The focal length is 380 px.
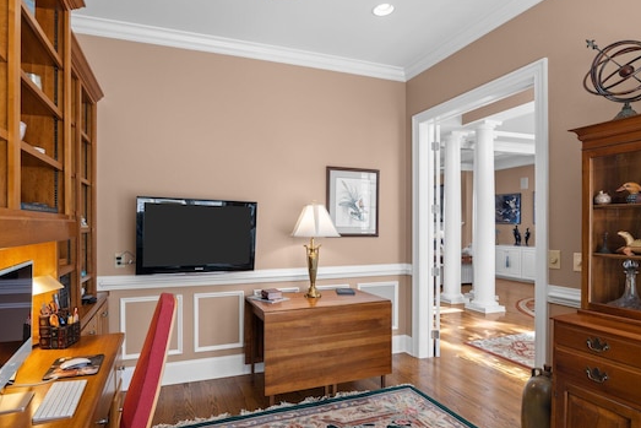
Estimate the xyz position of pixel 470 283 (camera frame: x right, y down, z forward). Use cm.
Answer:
(321, 152, 850)

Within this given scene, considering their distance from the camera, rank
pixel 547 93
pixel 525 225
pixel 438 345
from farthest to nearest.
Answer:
1. pixel 525 225
2. pixel 438 345
3. pixel 547 93

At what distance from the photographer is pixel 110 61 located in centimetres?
298

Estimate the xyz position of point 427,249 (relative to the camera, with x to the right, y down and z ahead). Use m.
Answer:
(1.05, 0.36, 3.89)

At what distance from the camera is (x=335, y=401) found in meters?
2.85

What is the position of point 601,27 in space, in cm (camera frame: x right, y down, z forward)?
(160, -107, 236)

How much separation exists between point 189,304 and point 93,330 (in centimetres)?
87

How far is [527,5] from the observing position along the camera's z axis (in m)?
2.79

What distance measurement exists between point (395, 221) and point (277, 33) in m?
2.10

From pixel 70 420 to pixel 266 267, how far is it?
7.56 feet

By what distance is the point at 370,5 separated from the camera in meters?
2.87

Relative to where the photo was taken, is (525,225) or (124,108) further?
(525,225)

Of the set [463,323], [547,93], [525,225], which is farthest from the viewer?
[525,225]

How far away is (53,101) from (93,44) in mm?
1482

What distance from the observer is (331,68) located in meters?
3.73

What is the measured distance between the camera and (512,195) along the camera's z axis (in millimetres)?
9646

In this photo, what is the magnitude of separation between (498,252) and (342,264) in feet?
23.4

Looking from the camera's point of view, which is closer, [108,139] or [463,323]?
[108,139]

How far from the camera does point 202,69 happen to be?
325 cm

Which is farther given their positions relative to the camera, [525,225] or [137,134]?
[525,225]

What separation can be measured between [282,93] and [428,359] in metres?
2.91

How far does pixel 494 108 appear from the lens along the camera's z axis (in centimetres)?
519

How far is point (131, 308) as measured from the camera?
9.77 feet
